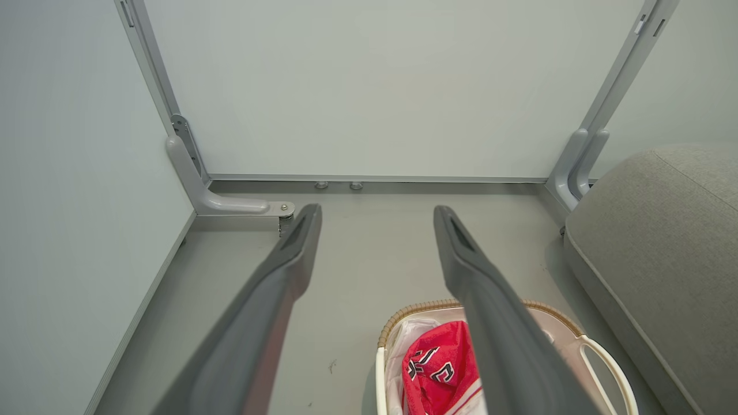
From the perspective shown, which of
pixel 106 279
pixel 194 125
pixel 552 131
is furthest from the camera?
pixel 552 131

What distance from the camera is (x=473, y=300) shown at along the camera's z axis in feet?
0.239

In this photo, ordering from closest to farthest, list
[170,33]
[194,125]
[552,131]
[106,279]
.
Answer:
1. [106,279]
2. [170,33]
3. [194,125]
4. [552,131]

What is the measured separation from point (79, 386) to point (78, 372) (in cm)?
1.9

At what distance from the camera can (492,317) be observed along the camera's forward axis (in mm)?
66

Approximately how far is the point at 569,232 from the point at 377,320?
42.8cm

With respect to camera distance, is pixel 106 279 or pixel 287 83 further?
pixel 287 83

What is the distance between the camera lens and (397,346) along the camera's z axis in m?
0.373

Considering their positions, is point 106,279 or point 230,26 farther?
point 230,26

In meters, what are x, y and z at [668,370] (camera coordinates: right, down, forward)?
(0.430, 0.249, 0.370)

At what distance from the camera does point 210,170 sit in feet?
2.227

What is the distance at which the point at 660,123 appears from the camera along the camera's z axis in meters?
0.694

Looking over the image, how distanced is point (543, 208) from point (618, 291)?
37.5 centimetres

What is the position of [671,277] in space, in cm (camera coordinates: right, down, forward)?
(42.9, 11.3, 37.3)

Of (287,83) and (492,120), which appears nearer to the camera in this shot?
(287,83)

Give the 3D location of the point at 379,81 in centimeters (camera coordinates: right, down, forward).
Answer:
(2.3, -24.0, 57.6)

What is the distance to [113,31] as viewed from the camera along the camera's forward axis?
1.159ft

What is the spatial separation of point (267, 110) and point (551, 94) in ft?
2.069

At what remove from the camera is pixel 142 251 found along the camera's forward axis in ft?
1.408

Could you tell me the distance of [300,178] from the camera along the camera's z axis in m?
0.720

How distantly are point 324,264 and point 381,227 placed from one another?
0.564 ft

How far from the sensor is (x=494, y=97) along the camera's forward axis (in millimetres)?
620

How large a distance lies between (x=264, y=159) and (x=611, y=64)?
811 millimetres
